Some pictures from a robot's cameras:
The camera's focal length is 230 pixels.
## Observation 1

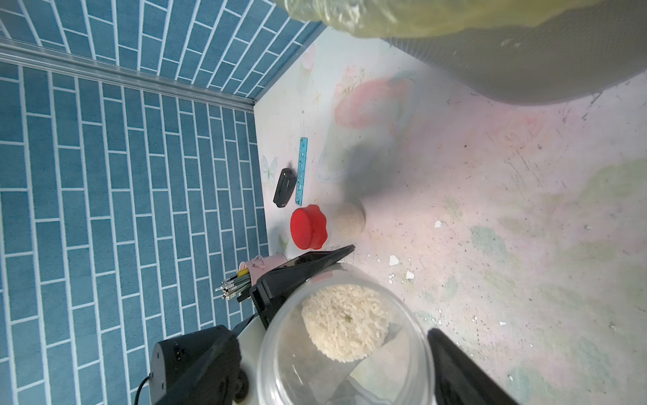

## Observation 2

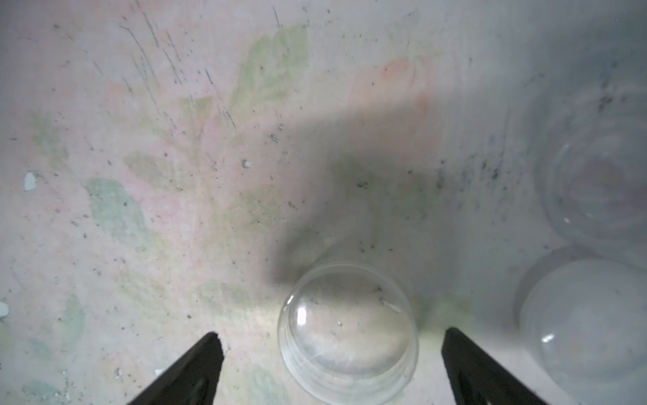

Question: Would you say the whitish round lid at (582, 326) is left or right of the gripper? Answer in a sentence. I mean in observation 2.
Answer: Aligning the TCP with the whitish round lid at (582, 326) requires a shift to the right.

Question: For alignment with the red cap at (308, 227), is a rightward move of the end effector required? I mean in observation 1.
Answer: No

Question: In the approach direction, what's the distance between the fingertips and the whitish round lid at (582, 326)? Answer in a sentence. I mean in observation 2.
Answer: The approach depth from the fingertips to the whitish round lid at (582, 326) is about 0.7 centimetres.

